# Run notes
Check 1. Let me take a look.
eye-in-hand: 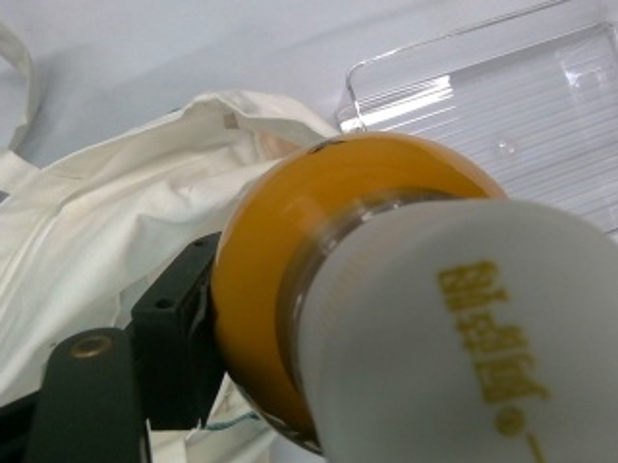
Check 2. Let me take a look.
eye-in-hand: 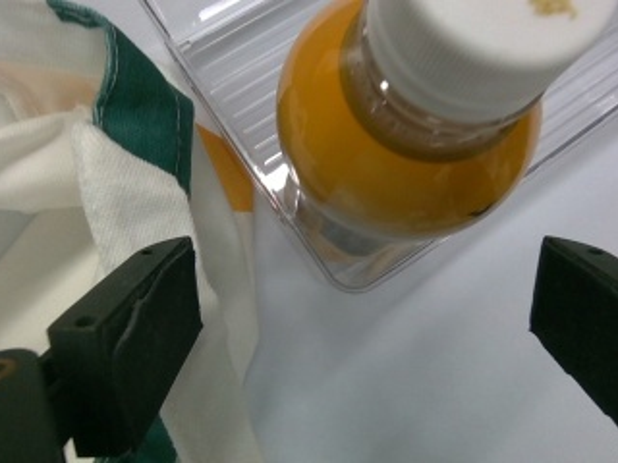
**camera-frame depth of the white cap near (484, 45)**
4.9 centimeters

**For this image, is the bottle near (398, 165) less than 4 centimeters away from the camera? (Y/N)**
N

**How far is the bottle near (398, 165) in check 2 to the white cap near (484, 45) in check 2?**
3.3 centimeters

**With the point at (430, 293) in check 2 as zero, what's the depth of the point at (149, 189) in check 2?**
-11.1 centimeters

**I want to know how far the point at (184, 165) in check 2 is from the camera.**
13.1 centimeters

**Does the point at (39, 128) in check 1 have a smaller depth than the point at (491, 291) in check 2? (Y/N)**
N

